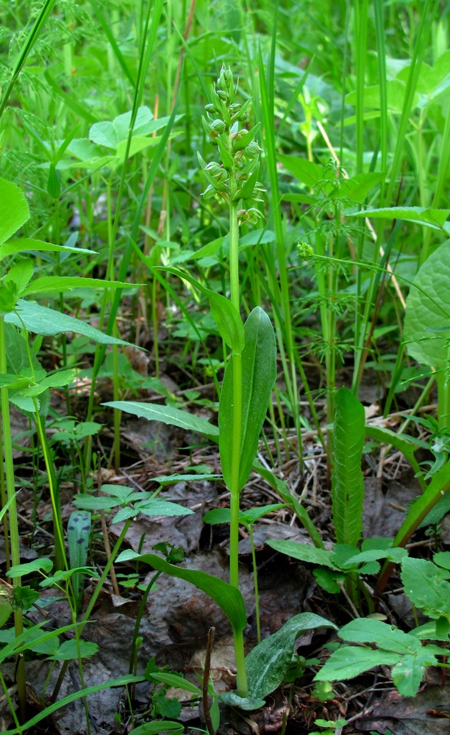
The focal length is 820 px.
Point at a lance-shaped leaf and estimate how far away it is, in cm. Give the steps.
Pixel: (251, 395)
Endpoints: (230, 486), (259, 306)
Apparent size = √((259 - 230)² + (486 - 306)²) = 182 px
Physical size ≈ 8.2 cm
Depth = focal length × physical size / apparent size = 820 × 8.2 / 182 = 36.9 cm
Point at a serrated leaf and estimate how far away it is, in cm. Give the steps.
Pixel: (348, 468)
Endpoints: (348, 390), (348, 543)
Apparent size = 543 - 390 = 153 px
Physical size ≈ 7.5 cm
Depth = focal length × physical size / apparent size = 820 × 7.5 / 153 = 40.2 cm
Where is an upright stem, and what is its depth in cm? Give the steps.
Pixel: (235, 386)
Endpoints: (232, 171), (235, 586)
Apparent size = √((235 - 232)² + (586 - 171)²) = 415 px
Physical size ≈ 17.5 cm
Depth = focal length × physical size / apparent size = 820 × 17.5 / 415 = 34.6 cm
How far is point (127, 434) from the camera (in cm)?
53.8
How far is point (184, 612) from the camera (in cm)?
39.6
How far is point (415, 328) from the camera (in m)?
0.46
